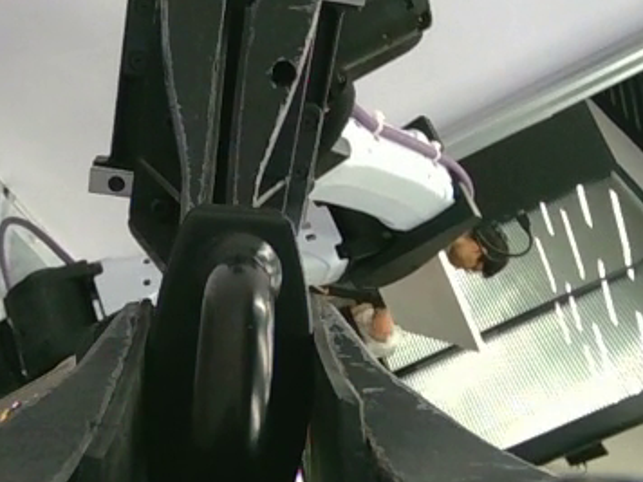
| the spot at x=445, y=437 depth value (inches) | 3 |
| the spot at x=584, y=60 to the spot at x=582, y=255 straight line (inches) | 166 |
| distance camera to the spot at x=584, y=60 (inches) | 37 |
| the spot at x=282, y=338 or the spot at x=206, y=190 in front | spot at x=282, y=338 |
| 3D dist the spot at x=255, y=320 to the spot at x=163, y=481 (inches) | 1 |
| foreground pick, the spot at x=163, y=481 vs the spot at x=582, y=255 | spot at x=163, y=481 |
